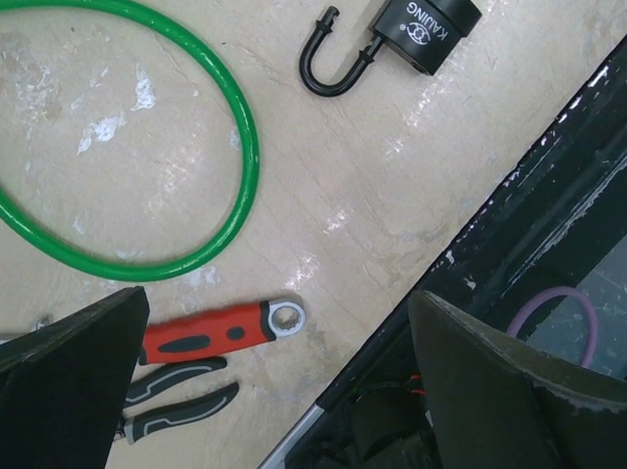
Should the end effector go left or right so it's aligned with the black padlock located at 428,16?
right
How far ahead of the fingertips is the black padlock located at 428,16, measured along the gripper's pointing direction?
0.197 m
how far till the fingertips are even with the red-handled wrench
0.083 m
